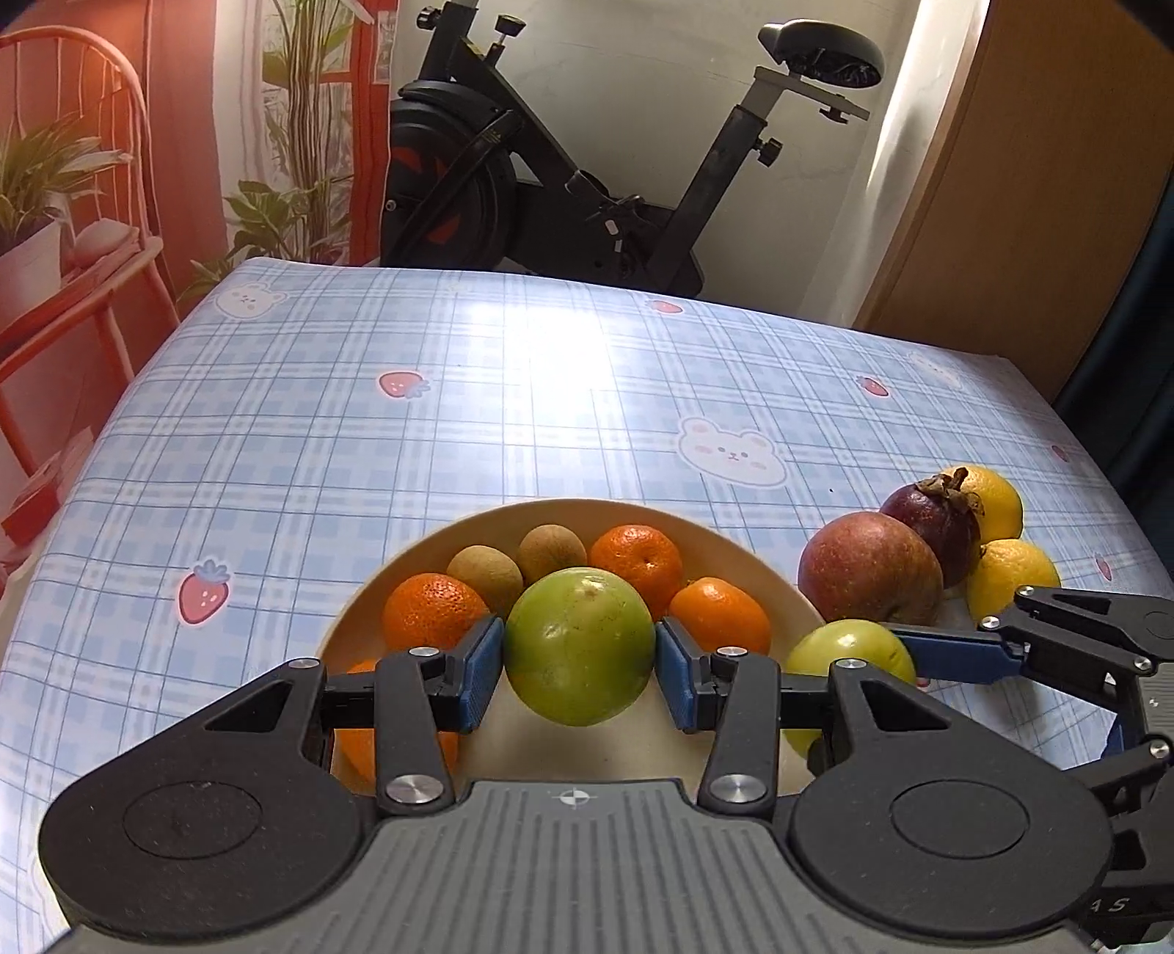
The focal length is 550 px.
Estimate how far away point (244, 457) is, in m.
0.237
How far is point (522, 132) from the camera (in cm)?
85.2
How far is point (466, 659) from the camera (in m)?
0.108
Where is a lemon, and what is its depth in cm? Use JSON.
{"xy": [1009, 564], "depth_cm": 20.9}
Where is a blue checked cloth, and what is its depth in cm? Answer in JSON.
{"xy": [320, 419], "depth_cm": 26.4}
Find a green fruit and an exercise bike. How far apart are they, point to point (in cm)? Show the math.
Green fruit: pixel (580, 641), depth ≈ 12.5 cm
Exercise bike: pixel (458, 207), depth ≈ 97.7 cm
Gap across the image ≈ 66.0 cm
Depth gap = 97.7 − 12.5 = 85.2 cm
Distance = √(gap across the image² + depth gap²) = √(66.0² + 85.2²) = 107.8 cm
